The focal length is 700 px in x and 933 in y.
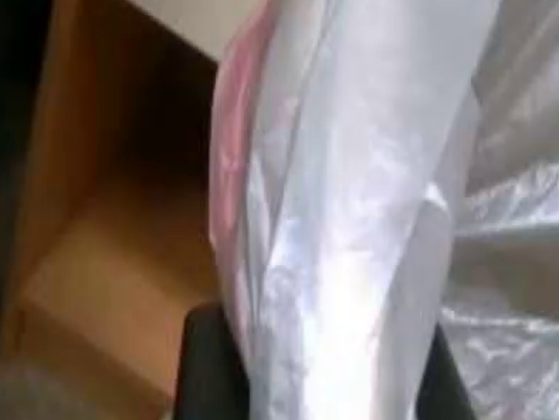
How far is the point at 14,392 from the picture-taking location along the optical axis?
0.551 meters

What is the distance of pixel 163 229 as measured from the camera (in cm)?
63.4

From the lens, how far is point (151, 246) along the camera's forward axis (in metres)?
0.616

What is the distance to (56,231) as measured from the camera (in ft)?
1.808

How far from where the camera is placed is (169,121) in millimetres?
728

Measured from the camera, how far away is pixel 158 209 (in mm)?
646

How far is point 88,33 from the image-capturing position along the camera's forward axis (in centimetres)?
43.4
